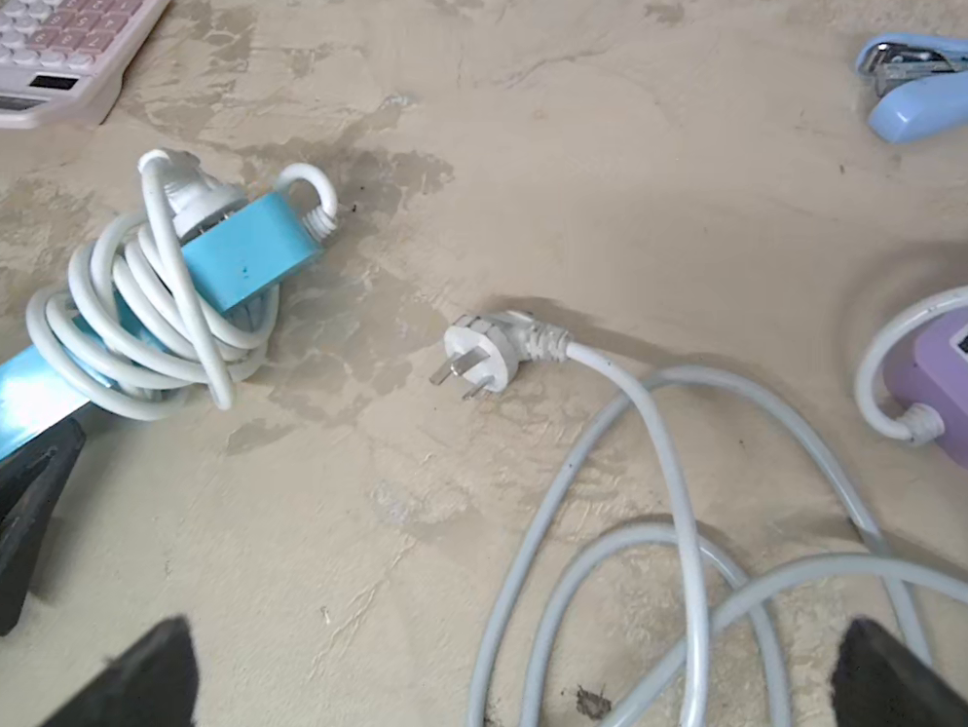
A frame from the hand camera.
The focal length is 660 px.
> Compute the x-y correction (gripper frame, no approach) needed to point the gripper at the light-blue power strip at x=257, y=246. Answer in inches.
The gripper should go 4.5 in to the left and 0.9 in down.
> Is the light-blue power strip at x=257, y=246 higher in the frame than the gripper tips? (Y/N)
Y.
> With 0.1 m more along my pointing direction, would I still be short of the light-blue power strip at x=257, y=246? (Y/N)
Y.
